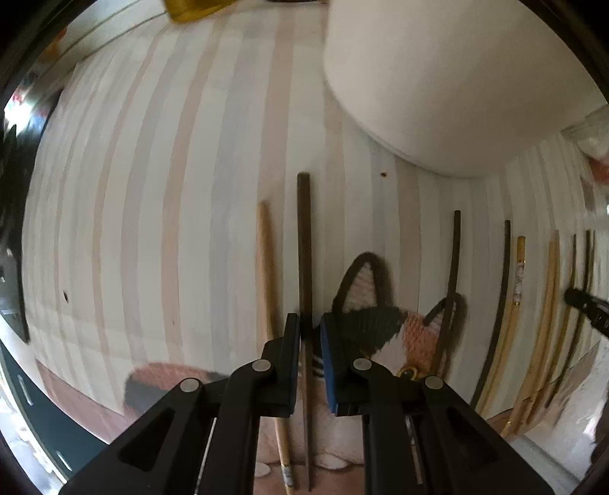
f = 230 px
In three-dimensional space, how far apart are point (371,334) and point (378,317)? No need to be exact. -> 1 centimeter.
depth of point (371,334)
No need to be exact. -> 13 centimeters.
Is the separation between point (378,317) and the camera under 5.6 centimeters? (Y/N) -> N.
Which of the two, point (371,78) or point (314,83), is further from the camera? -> Point (314,83).
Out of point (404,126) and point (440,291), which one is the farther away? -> Point (440,291).
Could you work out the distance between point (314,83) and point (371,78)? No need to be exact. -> 5 centimeters.
